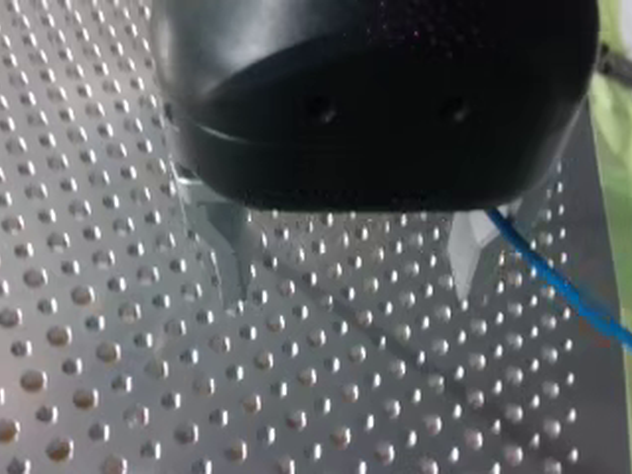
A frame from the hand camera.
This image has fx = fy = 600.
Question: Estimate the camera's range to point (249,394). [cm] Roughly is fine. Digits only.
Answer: 25

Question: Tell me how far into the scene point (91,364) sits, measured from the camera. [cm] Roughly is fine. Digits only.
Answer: 23

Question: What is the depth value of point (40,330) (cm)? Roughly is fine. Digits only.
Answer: 24

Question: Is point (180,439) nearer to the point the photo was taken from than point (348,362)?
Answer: Yes.

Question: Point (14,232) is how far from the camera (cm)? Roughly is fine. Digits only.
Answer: 26

